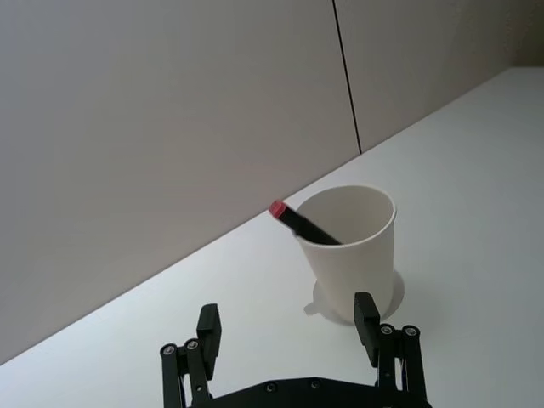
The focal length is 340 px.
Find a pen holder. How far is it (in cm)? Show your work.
Location: (358, 214)
Endpoints: (343, 318), (347, 186)
Apparent size = sqrt((347 - 343)^2 + (318 - 186)^2) = 132 px
Actual size: about 12.5 cm
Distance from the camera = focal length * actual size / apparent size = 340 * 12.5 / 132 = 32.2 cm
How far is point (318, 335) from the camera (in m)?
0.32
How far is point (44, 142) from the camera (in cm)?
35.2
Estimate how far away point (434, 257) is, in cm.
35.5
